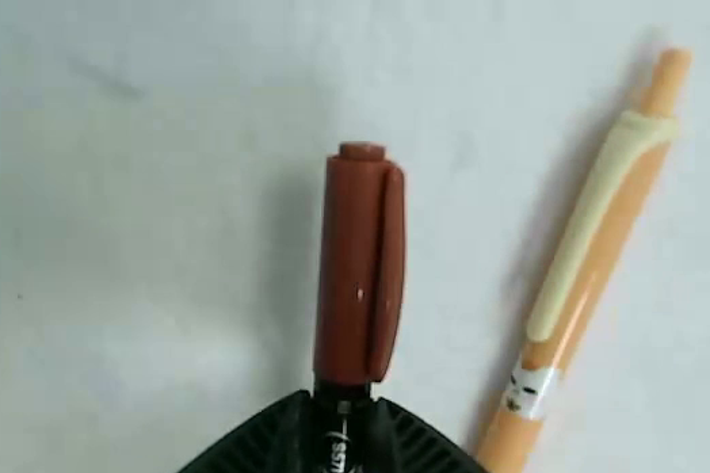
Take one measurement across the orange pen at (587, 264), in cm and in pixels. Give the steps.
Real size ≈ 1.5 cm
Endpoints: (556, 250), (611, 276)
Apparent size = √((611 − 556)² + (276 − 250)²) = 61 px
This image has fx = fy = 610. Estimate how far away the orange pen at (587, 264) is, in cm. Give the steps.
Distance from the camera = focal length × real size ÷ apparent size = 610 × 1.5 ÷ 61 = 15.0 cm
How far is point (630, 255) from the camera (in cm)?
14.8
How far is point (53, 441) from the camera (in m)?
0.166
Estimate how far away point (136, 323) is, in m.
0.150
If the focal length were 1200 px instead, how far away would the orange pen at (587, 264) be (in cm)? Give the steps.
Distance from the camera = focal length × real size ÷ apparent size = 1200 × 1.5 ÷ 61 = 29.5 cm
